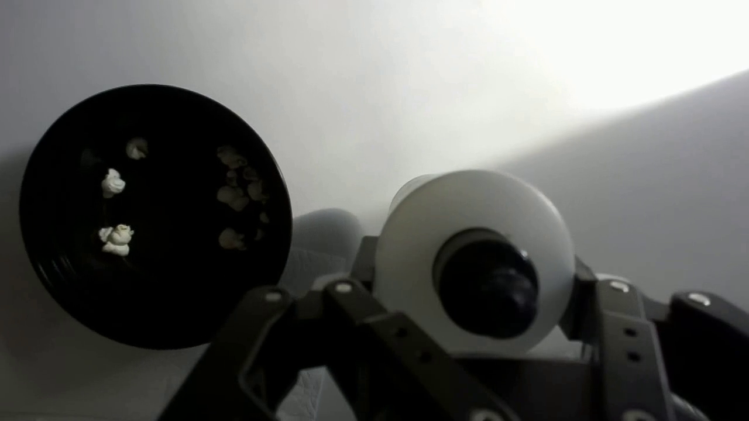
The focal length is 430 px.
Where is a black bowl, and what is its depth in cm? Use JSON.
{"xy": [154, 297], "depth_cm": 33.7}
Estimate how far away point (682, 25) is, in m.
0.332
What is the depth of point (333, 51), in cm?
33.0
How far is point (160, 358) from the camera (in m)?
0.362
